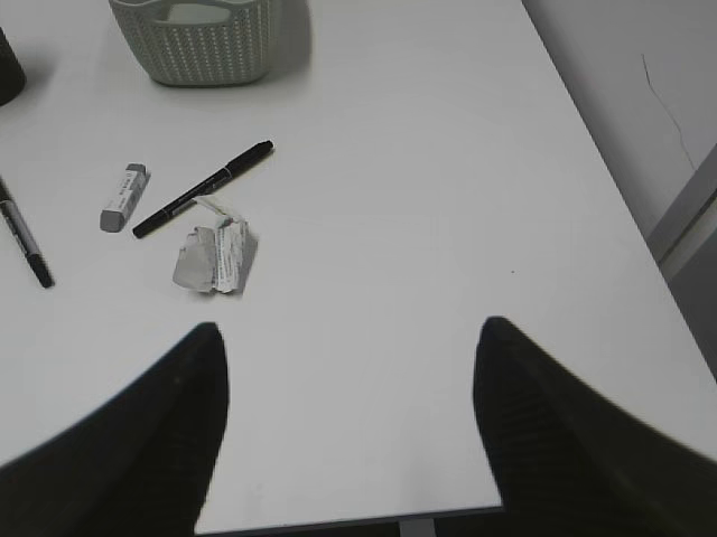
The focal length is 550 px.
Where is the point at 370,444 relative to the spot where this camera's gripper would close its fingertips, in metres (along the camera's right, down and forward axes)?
(0.007, 0.091, 0.207)

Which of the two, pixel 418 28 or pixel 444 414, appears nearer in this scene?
pixel 444 414

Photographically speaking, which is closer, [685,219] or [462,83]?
[685,219]

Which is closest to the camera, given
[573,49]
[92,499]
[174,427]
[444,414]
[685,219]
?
[92,499]

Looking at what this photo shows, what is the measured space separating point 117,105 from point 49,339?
24.1 cm

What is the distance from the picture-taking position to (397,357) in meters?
0.362

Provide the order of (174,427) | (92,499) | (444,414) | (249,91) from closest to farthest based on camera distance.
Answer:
(92,499) < (174,427) < (444,414) < (249,91)

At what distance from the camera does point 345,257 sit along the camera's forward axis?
411 millimetres

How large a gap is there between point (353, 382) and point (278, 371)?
0.049m

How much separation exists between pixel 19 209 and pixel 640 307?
0.470 meters

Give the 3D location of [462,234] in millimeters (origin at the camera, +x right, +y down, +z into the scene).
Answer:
(79, -11, 427)

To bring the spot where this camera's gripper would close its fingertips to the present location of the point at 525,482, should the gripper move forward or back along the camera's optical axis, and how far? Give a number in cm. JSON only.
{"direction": "back", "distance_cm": 2.7}

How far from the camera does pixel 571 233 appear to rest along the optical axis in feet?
1.412

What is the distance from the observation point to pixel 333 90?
1.747 ft

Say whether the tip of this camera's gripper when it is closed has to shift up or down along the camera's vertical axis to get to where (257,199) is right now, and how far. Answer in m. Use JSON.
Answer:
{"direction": "up", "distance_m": 0.065}

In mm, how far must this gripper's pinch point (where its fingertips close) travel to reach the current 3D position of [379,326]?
257

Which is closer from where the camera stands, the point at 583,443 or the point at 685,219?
the point at 583,443

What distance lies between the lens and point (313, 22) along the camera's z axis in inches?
23.70

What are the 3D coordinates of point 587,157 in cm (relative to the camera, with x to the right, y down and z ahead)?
(19.8, -8.0, 48.4)

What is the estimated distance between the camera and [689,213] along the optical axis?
401mm

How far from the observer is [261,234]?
422 mm

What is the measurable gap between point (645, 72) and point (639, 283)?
207 mm

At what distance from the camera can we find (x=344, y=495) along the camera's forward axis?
31.1cm

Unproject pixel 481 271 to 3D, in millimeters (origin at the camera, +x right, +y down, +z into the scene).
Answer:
(89, 17, 407)

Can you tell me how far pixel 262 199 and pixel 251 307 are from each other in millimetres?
102

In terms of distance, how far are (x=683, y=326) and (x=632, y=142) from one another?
7.58 inches

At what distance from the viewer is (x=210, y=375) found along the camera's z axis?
10.5 cm
